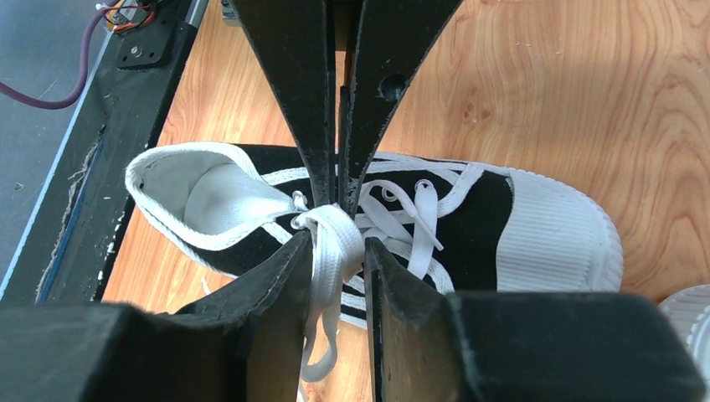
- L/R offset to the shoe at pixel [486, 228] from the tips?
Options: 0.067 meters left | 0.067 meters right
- 0.067 meters right
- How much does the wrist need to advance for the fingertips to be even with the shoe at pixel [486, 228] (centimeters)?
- 1.2 centimeters
